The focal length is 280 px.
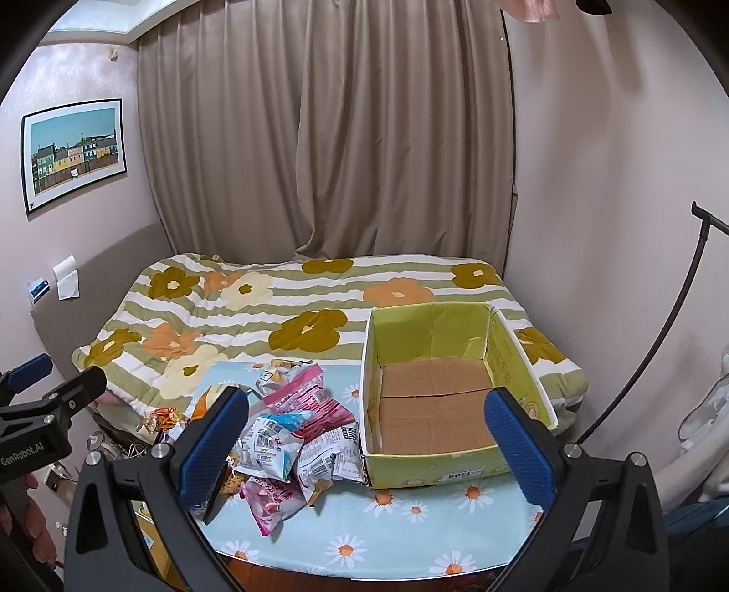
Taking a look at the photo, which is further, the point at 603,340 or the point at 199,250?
the point at 199,250

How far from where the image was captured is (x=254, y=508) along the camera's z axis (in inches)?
11.23

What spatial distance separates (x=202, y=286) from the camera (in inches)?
50.52

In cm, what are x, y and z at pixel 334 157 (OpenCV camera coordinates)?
(-16.1, -78.3, 127.4)

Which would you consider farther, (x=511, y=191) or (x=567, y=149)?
(x=511, y=191)

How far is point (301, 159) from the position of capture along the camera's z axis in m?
1.213

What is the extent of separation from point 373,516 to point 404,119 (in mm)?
1538

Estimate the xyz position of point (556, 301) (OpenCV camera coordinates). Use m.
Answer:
(0.797, -0.036, 0.971)

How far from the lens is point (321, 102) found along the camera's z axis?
43.30 inches

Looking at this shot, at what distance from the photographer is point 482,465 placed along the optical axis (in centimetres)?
29.3

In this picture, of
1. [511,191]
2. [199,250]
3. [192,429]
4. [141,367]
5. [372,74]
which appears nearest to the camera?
[192,429]

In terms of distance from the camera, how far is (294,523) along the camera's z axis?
0.983ft

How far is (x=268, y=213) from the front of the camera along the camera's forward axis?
1.509 m

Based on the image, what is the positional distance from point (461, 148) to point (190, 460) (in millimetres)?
1552

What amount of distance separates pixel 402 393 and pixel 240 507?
0.349m

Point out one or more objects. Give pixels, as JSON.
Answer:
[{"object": "black stand pole", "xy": [651, 354]}]

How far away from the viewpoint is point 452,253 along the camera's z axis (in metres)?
1.586

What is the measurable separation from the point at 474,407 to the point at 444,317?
0.187 meters
